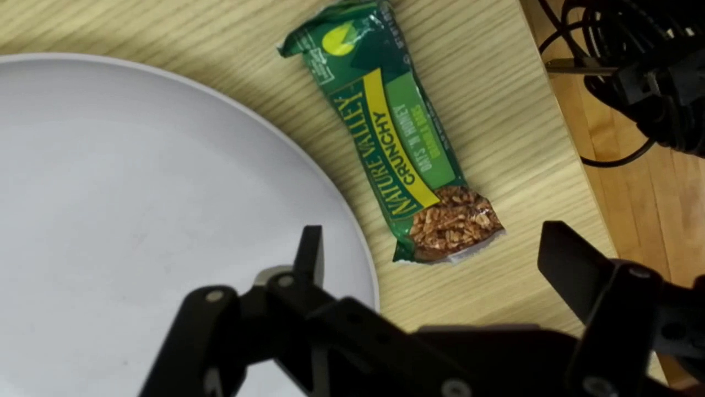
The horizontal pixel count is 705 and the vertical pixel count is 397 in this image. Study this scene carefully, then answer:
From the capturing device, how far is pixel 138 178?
7.68 inches

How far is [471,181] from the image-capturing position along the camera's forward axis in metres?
0.208

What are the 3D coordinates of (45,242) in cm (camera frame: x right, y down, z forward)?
(-15.9, 2.5, 20.6)

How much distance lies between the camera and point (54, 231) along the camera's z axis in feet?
0.667

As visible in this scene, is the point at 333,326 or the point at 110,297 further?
the point at 110,297

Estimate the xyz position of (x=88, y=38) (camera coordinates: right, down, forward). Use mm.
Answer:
(-116, -67, 174)

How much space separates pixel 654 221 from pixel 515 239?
3.530 ft

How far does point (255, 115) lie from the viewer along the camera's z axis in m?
0.174

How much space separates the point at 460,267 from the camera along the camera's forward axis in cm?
22.8

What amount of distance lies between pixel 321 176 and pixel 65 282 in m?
0.153

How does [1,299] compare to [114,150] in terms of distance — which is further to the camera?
[1,299]

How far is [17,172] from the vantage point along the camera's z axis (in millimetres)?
191

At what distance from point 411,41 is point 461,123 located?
46 mm

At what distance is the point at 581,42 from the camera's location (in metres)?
0.366

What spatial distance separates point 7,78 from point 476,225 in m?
0.216

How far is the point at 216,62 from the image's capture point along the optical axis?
180 mm

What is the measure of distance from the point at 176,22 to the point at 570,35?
323 mm

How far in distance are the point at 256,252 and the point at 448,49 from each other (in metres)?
0.139

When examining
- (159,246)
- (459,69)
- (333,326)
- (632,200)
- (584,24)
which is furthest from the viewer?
(632,200)

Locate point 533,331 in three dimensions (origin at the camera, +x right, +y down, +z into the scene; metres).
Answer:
(0.041, 0.032, 0.093)

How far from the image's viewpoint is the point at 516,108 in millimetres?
195

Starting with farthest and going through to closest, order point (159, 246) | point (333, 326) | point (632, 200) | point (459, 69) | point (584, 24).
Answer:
point (632, 200) > point (584, 24) > point (159, 246) > point (459, 69) > point (333, 326)
